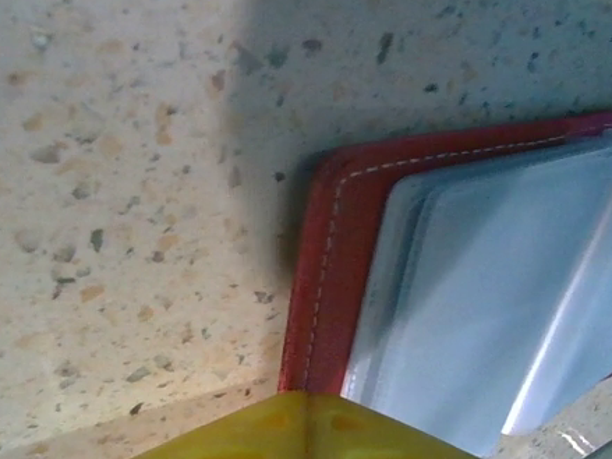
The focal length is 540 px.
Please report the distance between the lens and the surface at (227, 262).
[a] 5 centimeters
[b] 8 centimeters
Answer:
b
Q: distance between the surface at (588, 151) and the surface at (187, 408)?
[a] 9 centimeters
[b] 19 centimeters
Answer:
a
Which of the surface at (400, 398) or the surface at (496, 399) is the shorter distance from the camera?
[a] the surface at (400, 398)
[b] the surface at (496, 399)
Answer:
a
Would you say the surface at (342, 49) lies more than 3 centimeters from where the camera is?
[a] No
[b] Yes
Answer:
b
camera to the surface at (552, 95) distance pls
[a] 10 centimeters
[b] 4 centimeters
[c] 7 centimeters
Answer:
a
